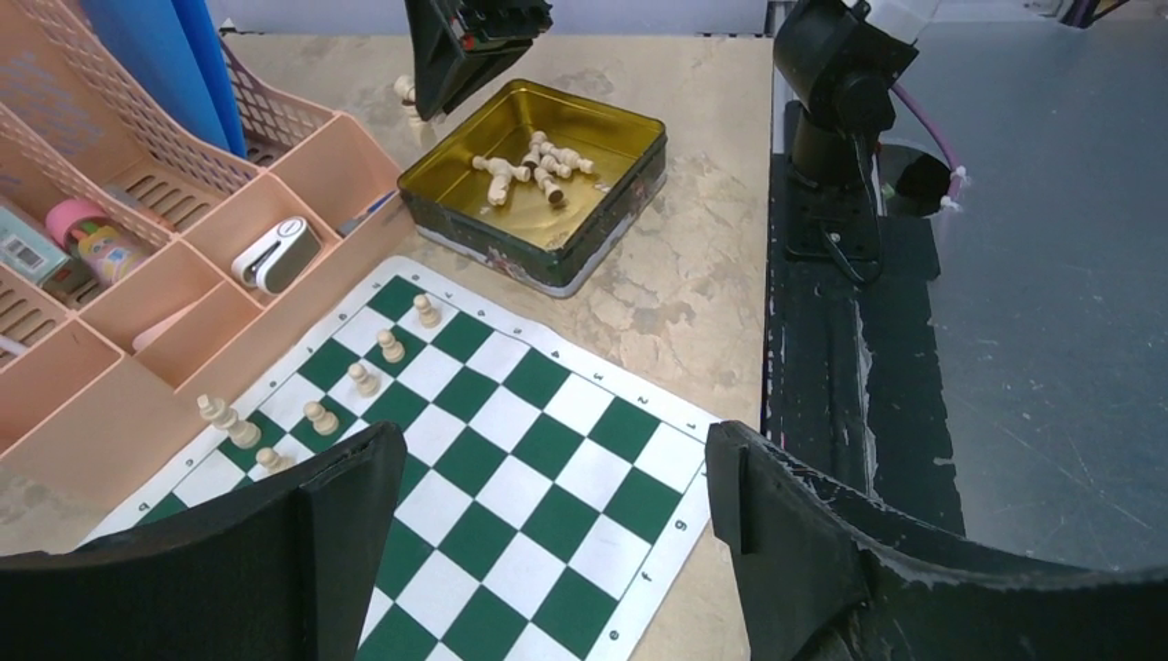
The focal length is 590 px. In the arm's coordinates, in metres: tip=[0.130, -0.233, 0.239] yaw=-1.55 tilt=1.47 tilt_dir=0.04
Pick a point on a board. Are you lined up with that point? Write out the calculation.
Board: pixel (553, 515)
Where the gripper would land if lowered straight down: (624, 622)
Gap right in the picture ~ -0.042 m
Gap up in the picture ~ 0.061 m
Picture right, in the arm's axes = (cos(yaw), sin(yaw)) = (cos(-1.55), sin(-1.55)) = (0.021, -1.000)
Picture up, in the arm's axes = (-sin(yaw), cos(yaw)) = (1.000, 0.021)
Move = gap right * picture right + gap up * picture up = -0.042 * (0.021, -1.000) + 0.061 * (1.000, 0.021) = (0.060, 0.043) m
Target = tip + move = (0.130, -0.233) + (0.060, 0.043) = (0.190, -0.190) m
Distance to move = sqrt(0.060**2 + 0.043**2) = 0.074 m
Lined up (within 0.02 m)? 0.074 >= 0.02, so no
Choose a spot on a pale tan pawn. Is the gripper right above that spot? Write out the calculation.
Pale tan pawn: pixel (241, 430)
Where the gripper would land if lowered straight down: (624, 622)
Gap right in the picture ~ -0.259 m
Gap up in the picture ~ 0.120 m
Picture right, in the arm's axes = (cos(yaw), sin(yaw)) = (cos(-1.55), sin(-1.55)) = (0.021, -1.000)
Picture up, in the arm's axes = (-sin(yaw), cos(yaw)) = (1.000, 0.021)
Move = gap right * picture right + gap up * picture up = -0.259 * (0.021, -1.000) + 0.120 * (1.000, 0.021) = (0.115, 0.262) m
Target = tip + move = (0.130, -0.233) + (0.115, 0.262) = (0.245, 0.029) m
Distance to move = sqrt(0.115**2 + 0.262**2) = 0.286 m
Lined up (within 0.02 m)? 0.286 >= 0.02, so no
